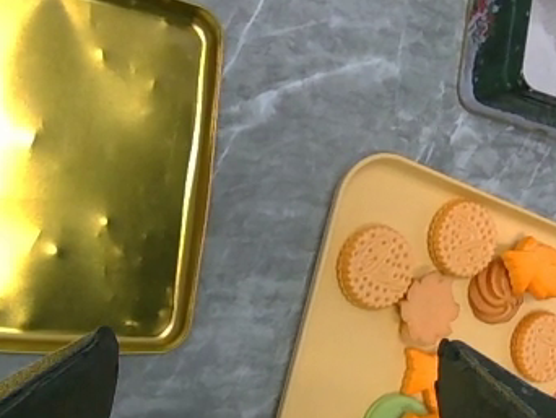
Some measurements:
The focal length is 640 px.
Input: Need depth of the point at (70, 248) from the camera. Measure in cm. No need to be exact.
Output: about 31 cm
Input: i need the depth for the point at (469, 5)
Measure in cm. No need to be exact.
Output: about 41 cm
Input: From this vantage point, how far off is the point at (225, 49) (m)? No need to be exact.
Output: about 0.35 m
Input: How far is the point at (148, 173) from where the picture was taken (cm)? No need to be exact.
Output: about 32 cm
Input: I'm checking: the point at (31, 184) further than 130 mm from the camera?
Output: yes
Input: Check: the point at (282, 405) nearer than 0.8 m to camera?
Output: yes
